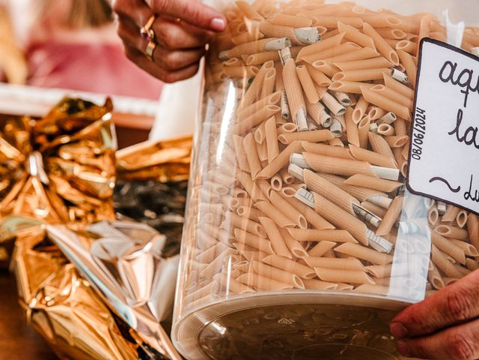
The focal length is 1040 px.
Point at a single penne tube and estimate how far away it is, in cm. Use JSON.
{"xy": [337, 165], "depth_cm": 70.0}
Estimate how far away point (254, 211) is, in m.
0.718
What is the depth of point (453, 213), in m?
0.714
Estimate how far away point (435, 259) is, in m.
0.704
